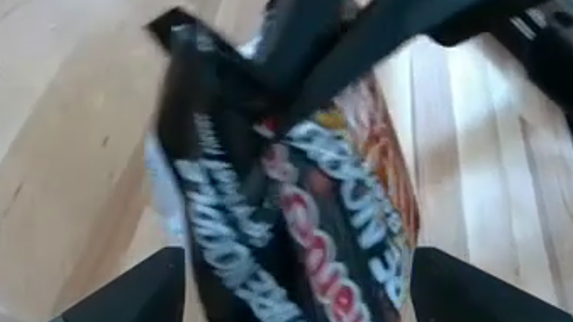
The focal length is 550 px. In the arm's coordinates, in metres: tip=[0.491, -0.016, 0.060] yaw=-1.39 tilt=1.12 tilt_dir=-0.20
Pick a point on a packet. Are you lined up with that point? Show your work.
Packet: pixel (292, 205)
Going straight down, the gripper lands at: (238, 312)
Offset right in the image ~ 0.004 m
Offset up in the image ~ 0.023 m
Image right, in the arm's axes = (cos(yaw), sin(yaw)) = (cos(-1.39), sin(-1.39)) = (0.180, -0.984)
Image up, in the arm's axes = (-sin(yaw), cos(yaw)) = (0.984, 0.180)
Move = offset right * image right + offset up * image up = 0.004 * (0.180, -0.984) + 0.023 * (0.984, 0.180) = (0.023, 0.000) m
Goal = tip + move = (0.491, -0.016) + (0.023, 0.000) = (0.514, -0.016) m
Distance to move = sqrt(0.023**2 + 0.000**2) = 0.023 m
Lined up (within 0.02 m)? 0.023 >= 0.02, so no
